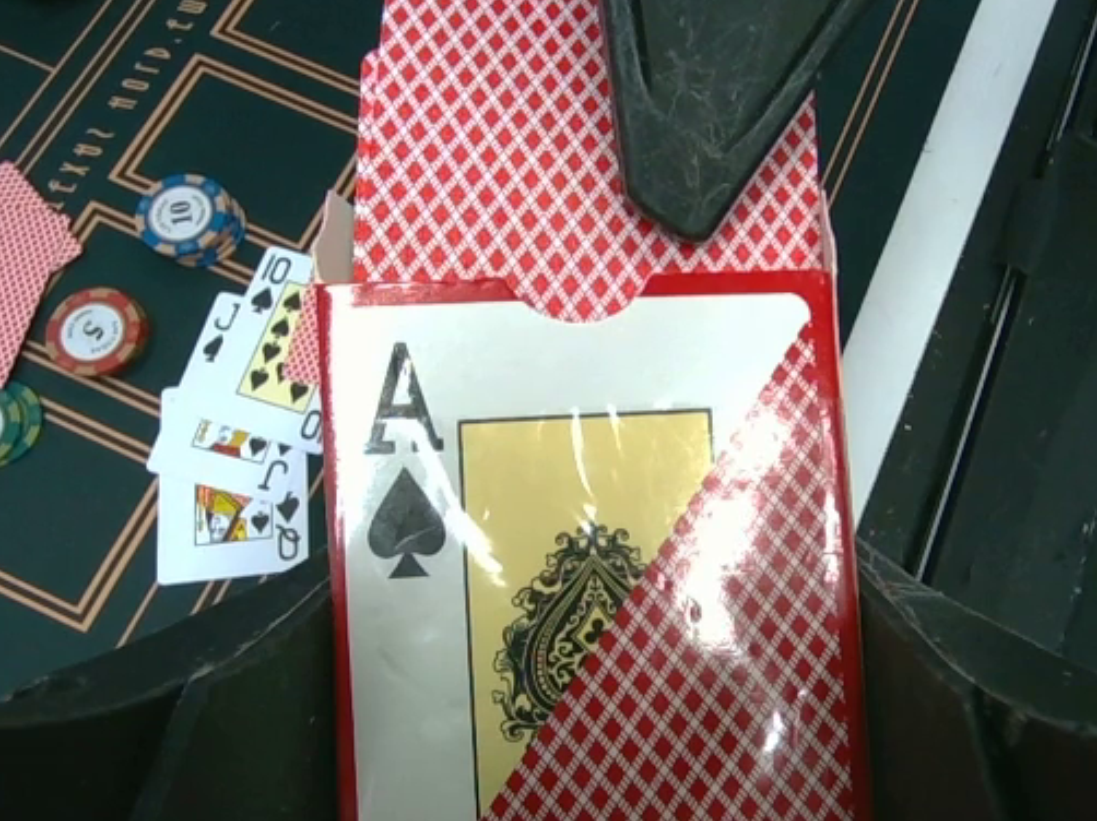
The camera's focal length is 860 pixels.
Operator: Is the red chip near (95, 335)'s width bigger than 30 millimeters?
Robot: Yes
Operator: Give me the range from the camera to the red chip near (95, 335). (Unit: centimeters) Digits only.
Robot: 37.2
